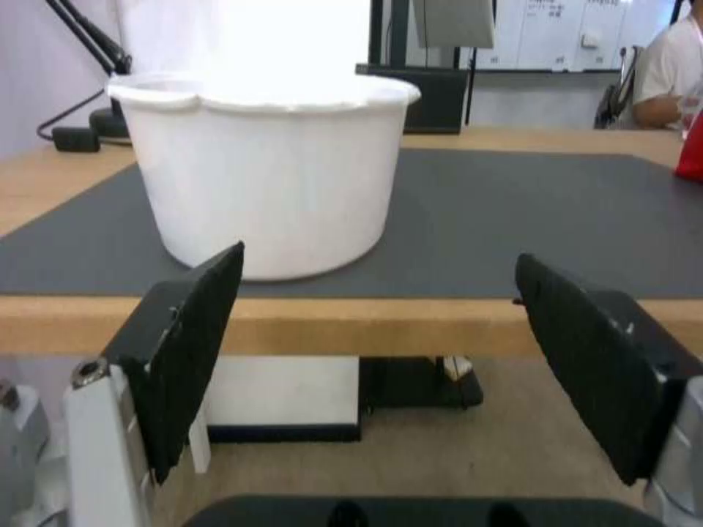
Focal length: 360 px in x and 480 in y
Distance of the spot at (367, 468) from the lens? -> About 1.111 meters
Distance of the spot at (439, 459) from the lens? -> About 1.143 meters
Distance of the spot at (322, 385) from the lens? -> About 1.127 meters
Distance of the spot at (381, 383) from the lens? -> About 1.283 meters
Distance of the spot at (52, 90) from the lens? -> About 0.764 meters
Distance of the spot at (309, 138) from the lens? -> About 0.214 meters
